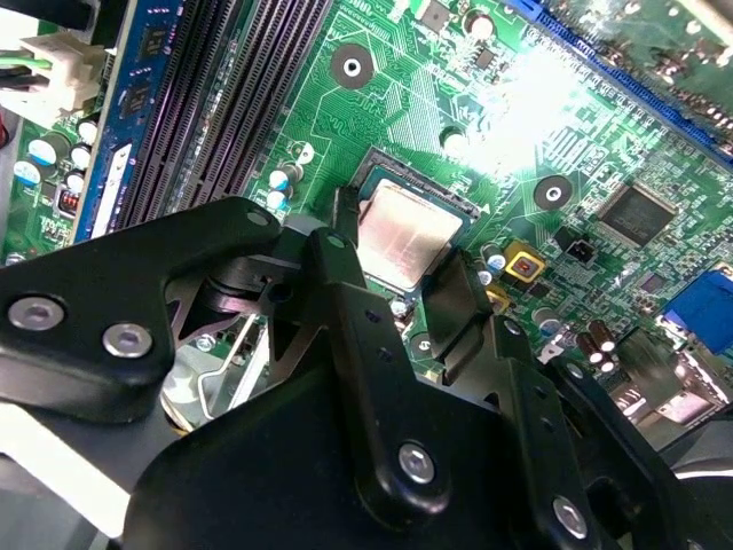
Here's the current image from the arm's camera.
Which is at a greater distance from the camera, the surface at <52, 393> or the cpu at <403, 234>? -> That's the cpu at <403, 234>.
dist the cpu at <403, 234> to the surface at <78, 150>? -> roughly 10.1cm
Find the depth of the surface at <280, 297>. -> 11.3cm or so.
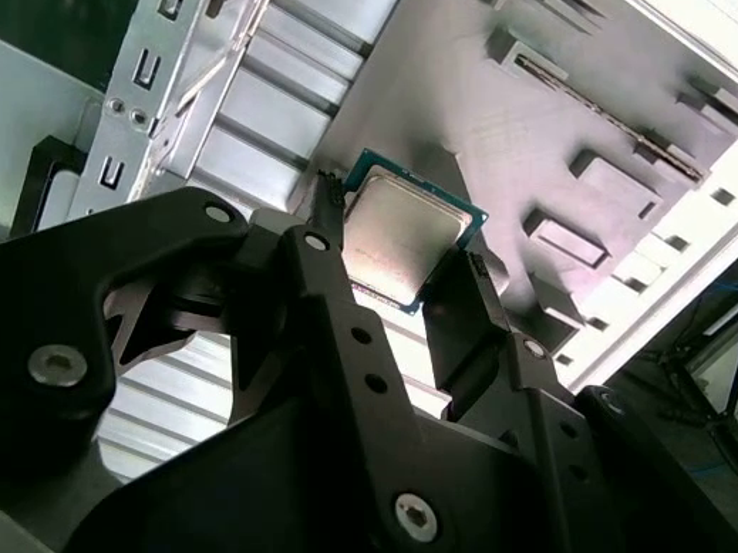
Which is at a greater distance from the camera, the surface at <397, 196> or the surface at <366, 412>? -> That's the surface at <397, 196>.
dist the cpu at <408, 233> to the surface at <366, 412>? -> roughly 8.4cm
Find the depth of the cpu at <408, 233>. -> 15.3cm or so.
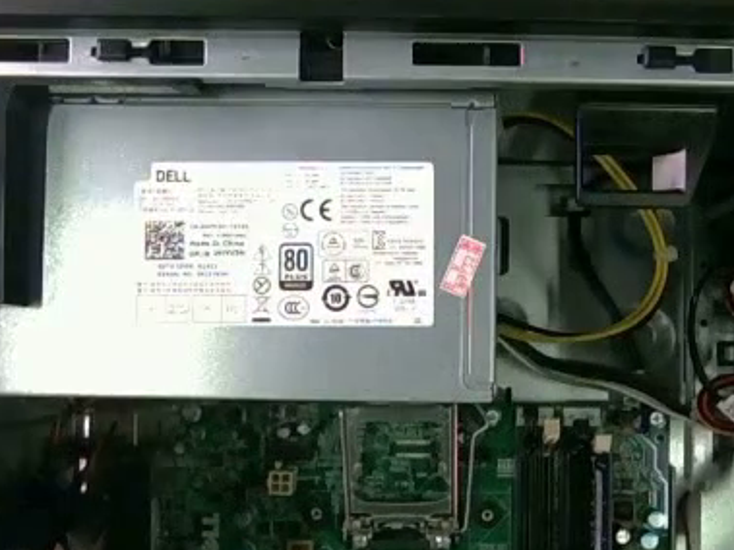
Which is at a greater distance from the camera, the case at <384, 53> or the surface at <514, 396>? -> That's the surface at <514, 396>.
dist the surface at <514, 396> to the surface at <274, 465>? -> roughly 11.1cm
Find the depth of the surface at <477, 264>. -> 19.7cm or so.
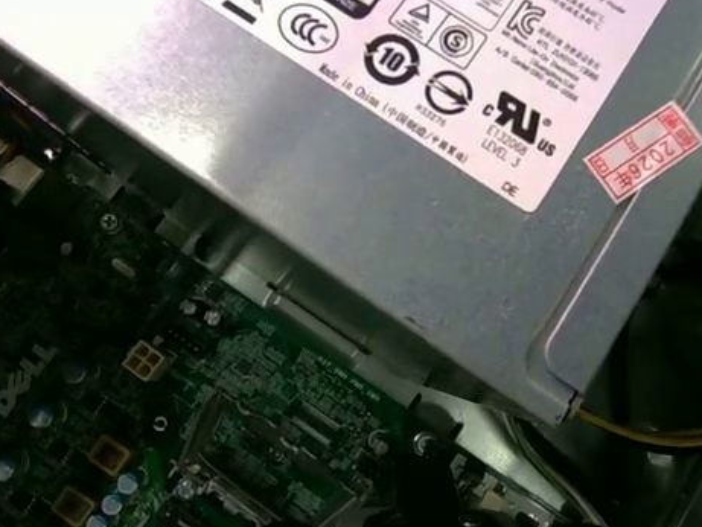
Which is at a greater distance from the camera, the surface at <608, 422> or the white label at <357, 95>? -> That's the surface at <608, 422>.
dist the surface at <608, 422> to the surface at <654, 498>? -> roughly 6.8cm
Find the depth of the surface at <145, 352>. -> 20.1cm or so.
